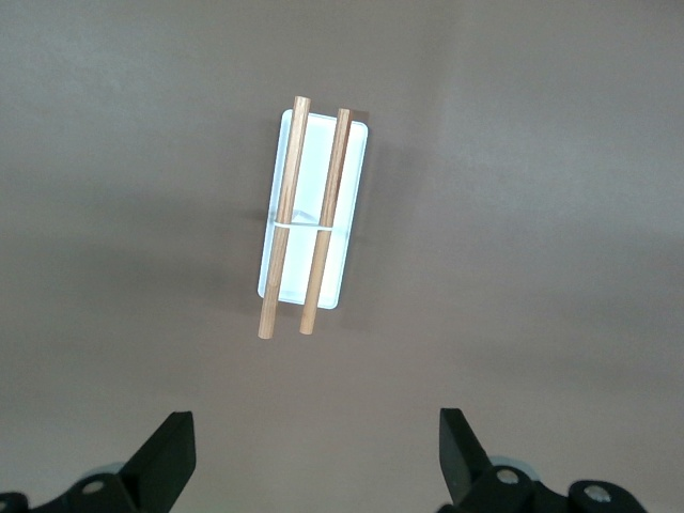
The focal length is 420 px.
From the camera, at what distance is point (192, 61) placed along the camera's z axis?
49.0cm

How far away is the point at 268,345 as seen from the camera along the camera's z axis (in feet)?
1.851

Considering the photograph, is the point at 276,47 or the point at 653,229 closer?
the point at 276,47

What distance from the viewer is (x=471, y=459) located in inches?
4.52

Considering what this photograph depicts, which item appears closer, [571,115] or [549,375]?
[571,115]

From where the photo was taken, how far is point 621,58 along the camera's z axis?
49.8 cm

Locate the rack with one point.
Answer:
(311,231)

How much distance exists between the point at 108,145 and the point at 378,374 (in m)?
0.458

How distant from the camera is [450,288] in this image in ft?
1.810

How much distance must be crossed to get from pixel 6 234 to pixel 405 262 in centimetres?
51.4

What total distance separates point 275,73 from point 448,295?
1.166 ft

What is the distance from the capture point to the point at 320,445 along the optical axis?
0.596 meters

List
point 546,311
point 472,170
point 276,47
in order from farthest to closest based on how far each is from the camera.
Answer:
point 546,311, point 472,170, point 276,47

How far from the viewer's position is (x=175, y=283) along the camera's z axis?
54.4 cm

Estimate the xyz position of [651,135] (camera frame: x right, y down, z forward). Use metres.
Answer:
(0.385, -0.159, 0.516)

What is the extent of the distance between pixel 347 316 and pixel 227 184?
23.2 cm

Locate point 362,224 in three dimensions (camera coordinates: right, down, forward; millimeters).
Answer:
(23, -46, 533)

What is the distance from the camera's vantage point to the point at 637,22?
49.1cm
